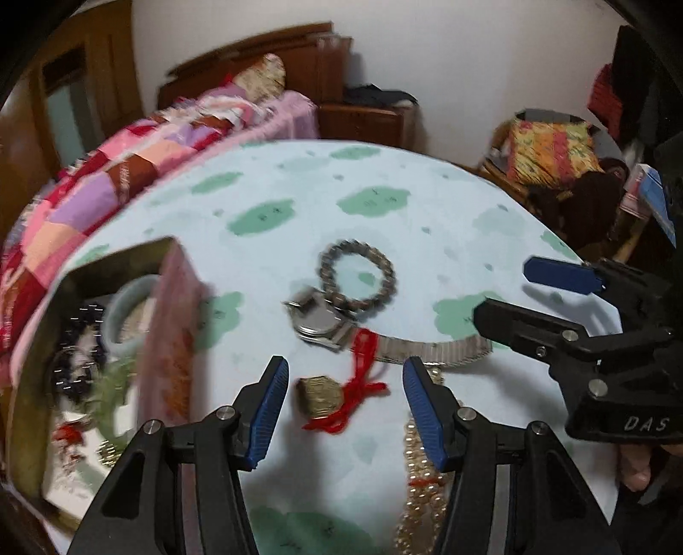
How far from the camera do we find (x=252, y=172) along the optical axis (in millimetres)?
288

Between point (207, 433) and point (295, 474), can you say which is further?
point (295, 474)

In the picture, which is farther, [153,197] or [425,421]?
[153,197]

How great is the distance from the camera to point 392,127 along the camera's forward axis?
3.981ft

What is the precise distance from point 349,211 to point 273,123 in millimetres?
1201

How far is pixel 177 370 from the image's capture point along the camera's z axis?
0.12 meters

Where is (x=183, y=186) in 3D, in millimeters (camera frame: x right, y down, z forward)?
(-214, -143, 281)

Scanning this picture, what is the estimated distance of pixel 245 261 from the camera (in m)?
0.19

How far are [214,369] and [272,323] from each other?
4.6 cm

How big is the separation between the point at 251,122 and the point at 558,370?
1.36 metres

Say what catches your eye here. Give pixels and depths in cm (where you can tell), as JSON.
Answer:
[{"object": "silver watch", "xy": [325, 322], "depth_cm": 14.9}, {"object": "grey bead bracelet", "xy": [358, 273]}, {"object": "cloud-print tablecloth", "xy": [384, 179], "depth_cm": 26.4}, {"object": "jade bangle", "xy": [128, 308]}, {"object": "pink tin box", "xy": [171, 333], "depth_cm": 12.0}, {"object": "pearl necklace", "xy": [421, 483]}]

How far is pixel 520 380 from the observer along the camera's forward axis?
12.2cm

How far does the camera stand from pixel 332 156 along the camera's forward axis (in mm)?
308

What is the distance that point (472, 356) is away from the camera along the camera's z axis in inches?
4.72

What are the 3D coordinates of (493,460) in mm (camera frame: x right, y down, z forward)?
(40, 45, 52)

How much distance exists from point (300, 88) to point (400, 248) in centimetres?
170.1

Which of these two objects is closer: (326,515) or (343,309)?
(326,515)

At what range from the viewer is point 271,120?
3.559 feet
